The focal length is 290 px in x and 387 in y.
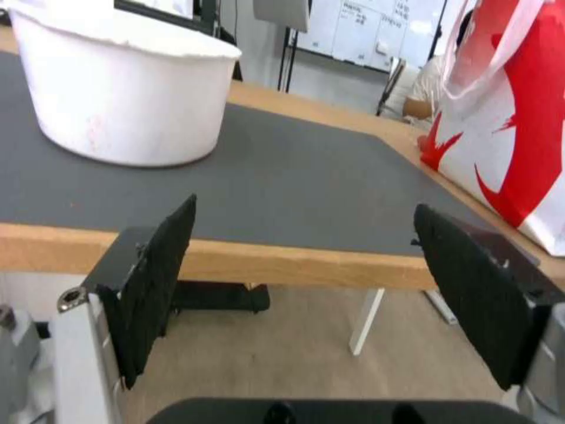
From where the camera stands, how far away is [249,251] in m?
0.258

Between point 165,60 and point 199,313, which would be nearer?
point 165,60

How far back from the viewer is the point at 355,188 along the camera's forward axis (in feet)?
1.335

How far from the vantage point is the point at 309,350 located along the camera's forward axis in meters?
1.275

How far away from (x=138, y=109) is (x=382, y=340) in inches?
56.64

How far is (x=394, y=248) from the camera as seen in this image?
31.2cm

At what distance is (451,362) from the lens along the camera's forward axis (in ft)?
4.785

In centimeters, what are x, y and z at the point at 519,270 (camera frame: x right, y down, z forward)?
(7.1, 1.3, 8.4)

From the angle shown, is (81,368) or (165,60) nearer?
(81,368)

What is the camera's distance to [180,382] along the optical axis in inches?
41.02

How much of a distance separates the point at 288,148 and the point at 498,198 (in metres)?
0.330

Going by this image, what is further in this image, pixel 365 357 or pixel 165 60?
pixel 365 357

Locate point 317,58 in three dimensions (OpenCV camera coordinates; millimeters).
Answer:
(386, -1284, 3136)

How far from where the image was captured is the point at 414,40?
3.116 meters

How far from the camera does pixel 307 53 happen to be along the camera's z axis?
121.38 inches

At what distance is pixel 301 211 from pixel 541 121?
1.076ft

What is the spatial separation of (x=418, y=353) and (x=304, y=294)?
61.5 cm

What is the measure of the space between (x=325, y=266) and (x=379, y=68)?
10.697 ft

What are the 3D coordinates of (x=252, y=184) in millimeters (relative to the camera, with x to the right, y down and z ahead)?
(-36, -26, 343)

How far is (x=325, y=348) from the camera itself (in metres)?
1.303

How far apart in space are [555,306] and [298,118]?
595mm

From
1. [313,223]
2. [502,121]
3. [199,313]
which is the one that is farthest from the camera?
[199,313]

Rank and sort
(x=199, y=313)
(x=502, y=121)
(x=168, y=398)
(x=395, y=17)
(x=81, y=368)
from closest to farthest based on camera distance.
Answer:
(x=81, y=368), (x=502, y=121), (x=168, y=398), (x=199, y=313), (x=395, y=17)
